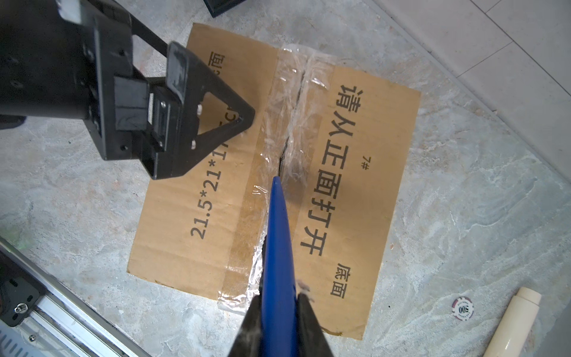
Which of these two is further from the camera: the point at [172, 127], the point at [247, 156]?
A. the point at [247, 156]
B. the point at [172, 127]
A
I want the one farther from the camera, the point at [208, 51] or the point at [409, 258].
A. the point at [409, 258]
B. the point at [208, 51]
A
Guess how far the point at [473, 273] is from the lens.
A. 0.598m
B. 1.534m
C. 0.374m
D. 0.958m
C
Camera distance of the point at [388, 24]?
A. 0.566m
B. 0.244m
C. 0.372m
C
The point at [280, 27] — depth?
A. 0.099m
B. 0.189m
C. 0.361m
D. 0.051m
C
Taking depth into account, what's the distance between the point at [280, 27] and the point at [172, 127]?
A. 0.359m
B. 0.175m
A
